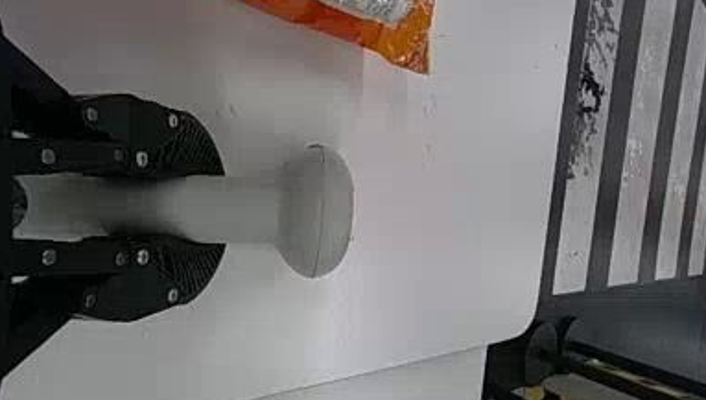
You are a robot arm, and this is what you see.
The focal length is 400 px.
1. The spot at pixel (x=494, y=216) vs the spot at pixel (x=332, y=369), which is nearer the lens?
the spot at pixel (x=332, y=369)
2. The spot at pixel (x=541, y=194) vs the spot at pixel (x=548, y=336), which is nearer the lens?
the spot at pixel (x=541, y=194)
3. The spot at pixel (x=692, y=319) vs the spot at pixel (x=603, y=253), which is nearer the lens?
the spot at pixel (x=603, y=253)
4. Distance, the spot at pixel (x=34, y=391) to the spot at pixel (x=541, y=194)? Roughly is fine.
452 millimetres
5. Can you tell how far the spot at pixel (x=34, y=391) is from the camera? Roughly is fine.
180 millimetres
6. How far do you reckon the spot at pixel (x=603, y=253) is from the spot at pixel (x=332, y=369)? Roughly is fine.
2709 millimetres
